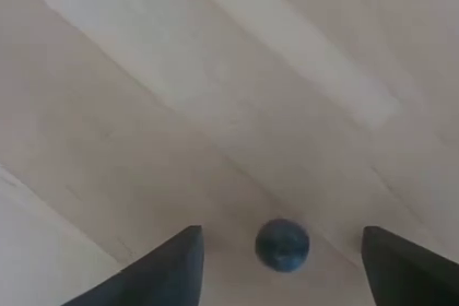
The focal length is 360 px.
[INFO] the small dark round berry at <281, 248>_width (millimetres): 16
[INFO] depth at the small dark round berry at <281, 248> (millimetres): 108
